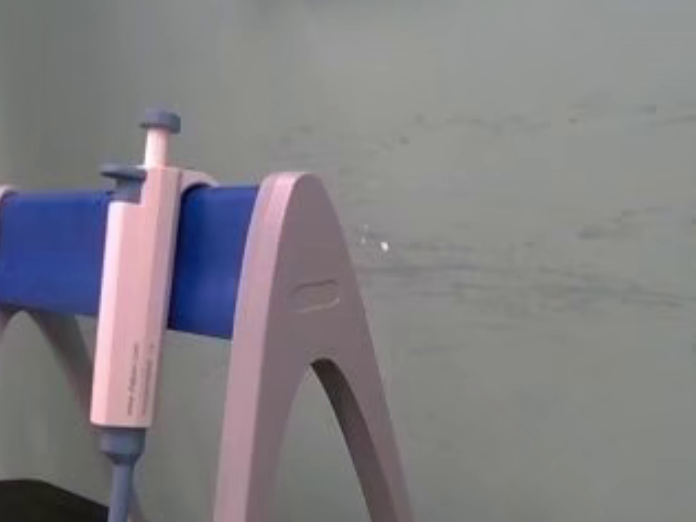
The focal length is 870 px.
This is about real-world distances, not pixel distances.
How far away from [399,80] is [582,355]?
11.41 inches

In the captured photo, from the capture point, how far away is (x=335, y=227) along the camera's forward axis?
37.9 centimetres

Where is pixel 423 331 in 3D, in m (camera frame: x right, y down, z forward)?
(0.071, 0.066, 0.805)

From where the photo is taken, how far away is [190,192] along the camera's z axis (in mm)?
413

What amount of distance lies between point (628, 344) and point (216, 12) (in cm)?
55.3

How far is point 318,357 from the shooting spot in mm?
374

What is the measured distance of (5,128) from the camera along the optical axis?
129.7 centimetres

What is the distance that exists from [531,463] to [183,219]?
0.451 metres

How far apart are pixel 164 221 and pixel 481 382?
44.0cm

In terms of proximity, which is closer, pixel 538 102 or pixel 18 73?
pixel 538 102

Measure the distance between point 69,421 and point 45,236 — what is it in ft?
3.062

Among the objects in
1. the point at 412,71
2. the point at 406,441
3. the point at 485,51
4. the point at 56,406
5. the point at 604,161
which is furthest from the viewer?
the point at 56,406

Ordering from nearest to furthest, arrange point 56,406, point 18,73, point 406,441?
point 406,441
point 18,73
point 56,406

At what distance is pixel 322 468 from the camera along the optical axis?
91.3cm

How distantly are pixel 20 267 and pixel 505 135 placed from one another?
0.394 meters

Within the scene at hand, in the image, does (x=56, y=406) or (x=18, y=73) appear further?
(x=56, y=406)

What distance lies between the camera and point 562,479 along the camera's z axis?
0.722 meters

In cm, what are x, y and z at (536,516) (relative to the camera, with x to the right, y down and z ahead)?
(16.6, 22.5, 74.4)

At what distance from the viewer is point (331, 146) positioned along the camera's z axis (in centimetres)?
85.5

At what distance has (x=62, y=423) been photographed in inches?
54.40

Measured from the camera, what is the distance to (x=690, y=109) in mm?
617

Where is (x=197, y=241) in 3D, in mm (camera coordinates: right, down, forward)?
(-70, -8, 404)
